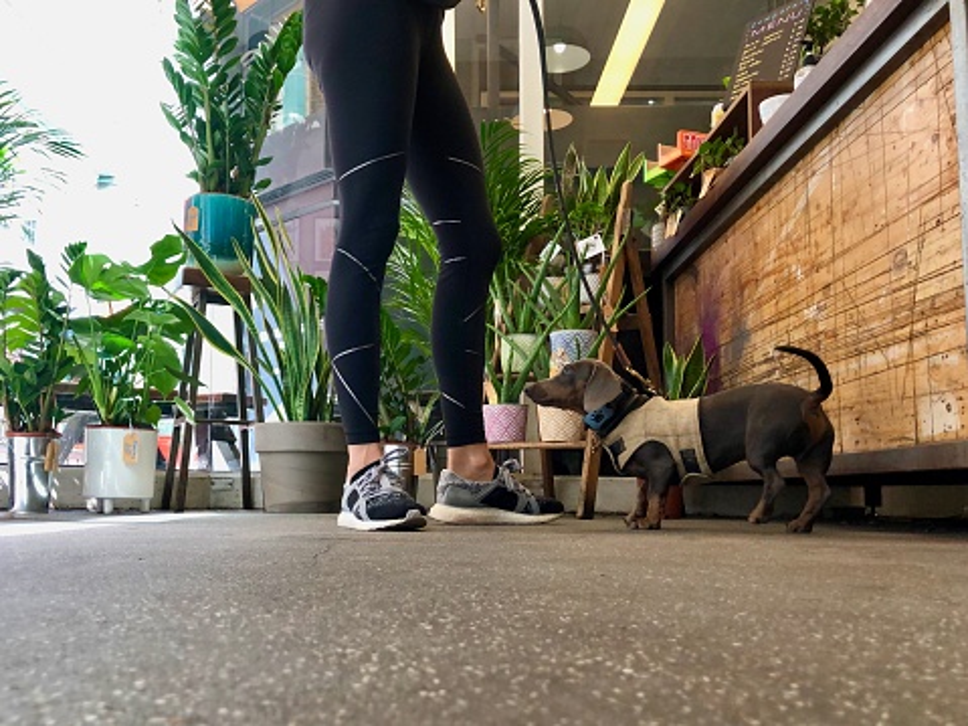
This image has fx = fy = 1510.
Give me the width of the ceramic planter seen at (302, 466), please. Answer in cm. around 23 centimetres
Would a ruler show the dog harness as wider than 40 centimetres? no
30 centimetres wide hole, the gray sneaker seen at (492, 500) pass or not yes
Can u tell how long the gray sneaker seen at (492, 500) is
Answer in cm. around 23 centimetres
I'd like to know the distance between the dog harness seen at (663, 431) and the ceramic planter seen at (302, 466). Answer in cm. around 133 centimetres
